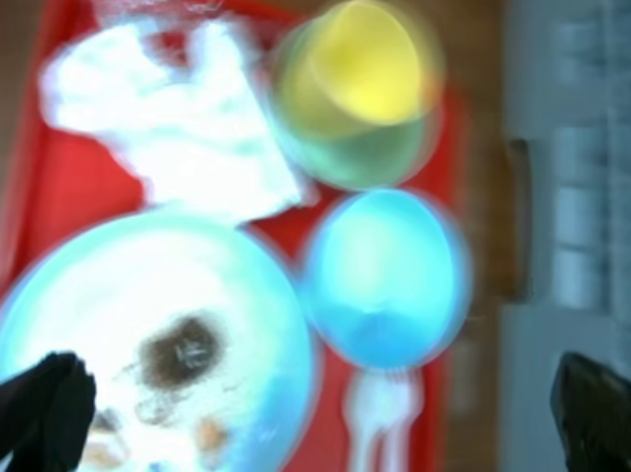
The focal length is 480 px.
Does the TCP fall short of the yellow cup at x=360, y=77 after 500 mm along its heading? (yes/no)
no
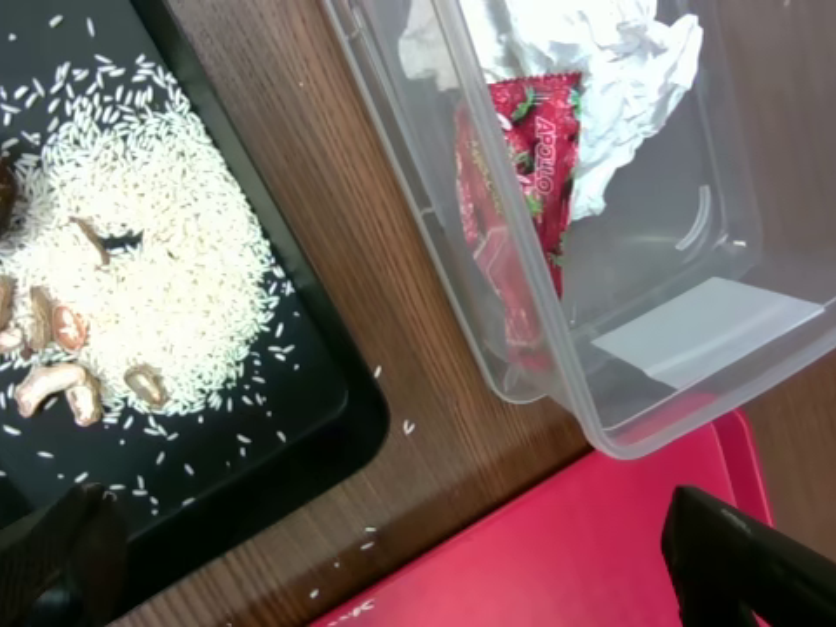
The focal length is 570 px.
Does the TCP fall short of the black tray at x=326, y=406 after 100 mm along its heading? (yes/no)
yes
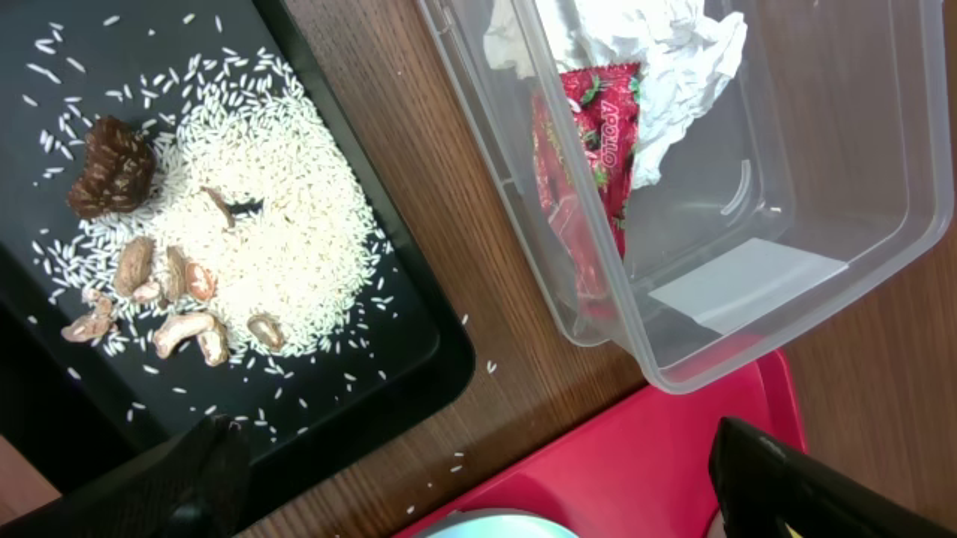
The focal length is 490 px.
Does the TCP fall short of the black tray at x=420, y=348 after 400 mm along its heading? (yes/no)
no
